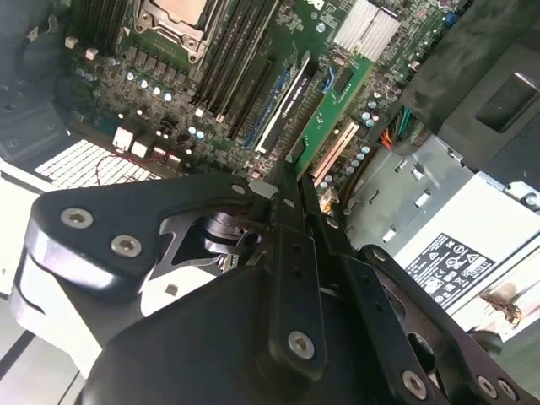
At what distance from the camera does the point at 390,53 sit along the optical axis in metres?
0.309

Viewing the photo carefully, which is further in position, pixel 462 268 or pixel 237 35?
pixel 237 35

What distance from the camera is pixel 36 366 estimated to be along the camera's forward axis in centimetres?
150.6

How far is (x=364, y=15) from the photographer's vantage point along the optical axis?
287 millimetres

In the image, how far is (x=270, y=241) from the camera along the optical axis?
0.099 meters

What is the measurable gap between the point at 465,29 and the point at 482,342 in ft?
1.533

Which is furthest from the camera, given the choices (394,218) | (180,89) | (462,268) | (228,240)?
(180,89)

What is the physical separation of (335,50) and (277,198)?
0.239 m

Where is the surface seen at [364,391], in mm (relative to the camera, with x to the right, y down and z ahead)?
(20, 40, 70)

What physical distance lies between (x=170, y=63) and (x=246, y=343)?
12.65 inches

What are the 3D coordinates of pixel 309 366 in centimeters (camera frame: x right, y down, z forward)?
(0.8, 3.1, 6.2)

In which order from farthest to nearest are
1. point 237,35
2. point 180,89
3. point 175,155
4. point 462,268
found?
1. point 175,155
2. point 180,89
3. point 237,35
4. point 462,268

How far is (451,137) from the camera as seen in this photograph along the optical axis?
0.715 ft

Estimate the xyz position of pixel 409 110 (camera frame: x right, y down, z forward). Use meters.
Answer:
(0.118, -0.075, 0.279)

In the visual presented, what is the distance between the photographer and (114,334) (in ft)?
0.221

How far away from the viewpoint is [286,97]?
0.877 ft

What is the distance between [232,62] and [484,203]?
0.245m

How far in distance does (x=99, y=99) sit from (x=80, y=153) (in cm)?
7.2

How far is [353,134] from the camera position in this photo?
335 mm

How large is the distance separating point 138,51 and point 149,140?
0.088 m

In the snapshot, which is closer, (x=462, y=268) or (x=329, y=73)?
(x=462, y=268)

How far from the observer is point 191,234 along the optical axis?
11.0 centimetres
